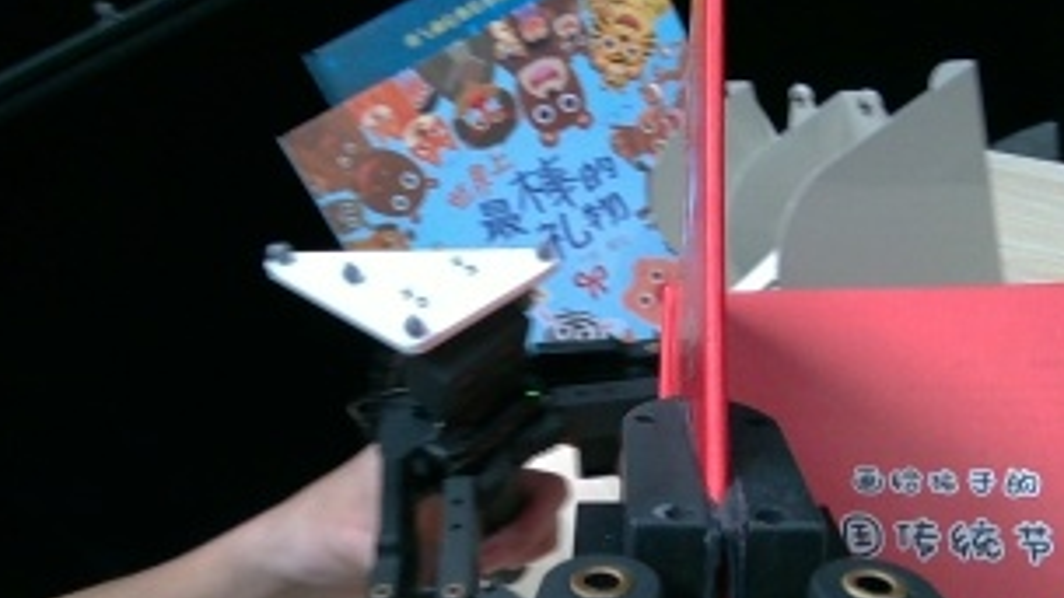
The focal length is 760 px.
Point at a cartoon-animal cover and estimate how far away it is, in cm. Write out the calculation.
Position in the image: (488, 152)
Opposite edges: (292, 162), (649, 162)
Apparent size = 649 - 292 = 357 px
True size ≈ 23.2 cm
Distance from the camera = focal length * true size / apparent size = 760 * 23.2 / 357 = 49.4 cm
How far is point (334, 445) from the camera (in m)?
1.100
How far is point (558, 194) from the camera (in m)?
0.517
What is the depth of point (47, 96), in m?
0.801
